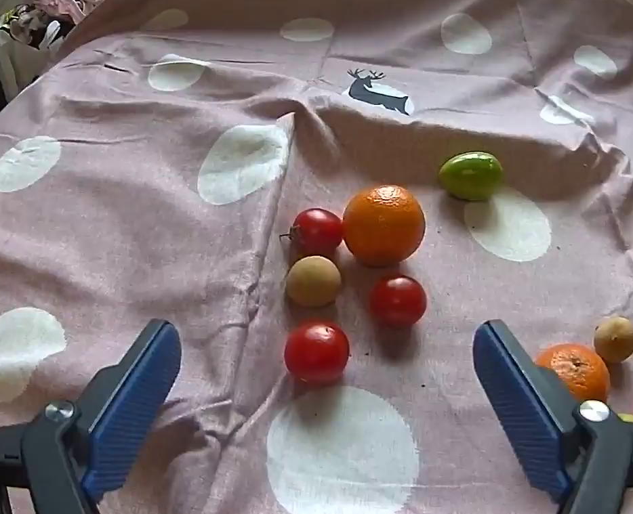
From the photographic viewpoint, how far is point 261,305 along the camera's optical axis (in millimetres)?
195

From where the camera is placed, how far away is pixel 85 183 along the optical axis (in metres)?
0.265

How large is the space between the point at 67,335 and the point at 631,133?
55.3cm

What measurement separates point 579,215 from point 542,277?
81 millimetres

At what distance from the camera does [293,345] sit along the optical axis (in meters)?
0.181

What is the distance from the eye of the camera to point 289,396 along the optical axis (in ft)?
0.606

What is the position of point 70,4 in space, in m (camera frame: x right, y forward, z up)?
(-0.381, 0.462, 0.368)

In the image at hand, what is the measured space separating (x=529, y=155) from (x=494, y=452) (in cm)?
22.2

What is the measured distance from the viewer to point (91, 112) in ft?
1.042

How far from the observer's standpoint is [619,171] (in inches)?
10.45

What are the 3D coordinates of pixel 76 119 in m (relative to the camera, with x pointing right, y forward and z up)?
(-0.218, 0.315, 0.118)

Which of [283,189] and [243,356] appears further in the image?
[283,189]

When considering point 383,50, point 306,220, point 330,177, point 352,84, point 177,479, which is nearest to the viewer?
point 177,479

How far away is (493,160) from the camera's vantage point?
0.263 meters

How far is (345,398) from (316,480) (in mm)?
42

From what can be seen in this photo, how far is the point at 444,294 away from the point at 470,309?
0.056 feet

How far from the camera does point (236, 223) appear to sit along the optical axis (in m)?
0.221

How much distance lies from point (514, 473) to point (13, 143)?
0.434 m

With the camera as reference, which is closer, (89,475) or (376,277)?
(89,475)

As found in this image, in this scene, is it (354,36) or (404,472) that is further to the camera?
(354,36)

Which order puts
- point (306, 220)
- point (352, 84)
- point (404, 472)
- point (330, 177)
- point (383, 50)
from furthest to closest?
point (383, 50) → point (352, 84) → point (330, 177) → point (306, 220) → point (404, 472)

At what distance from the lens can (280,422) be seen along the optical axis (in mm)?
175

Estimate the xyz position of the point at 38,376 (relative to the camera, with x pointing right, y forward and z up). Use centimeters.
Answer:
(-13.2, 16.1, -6.1)
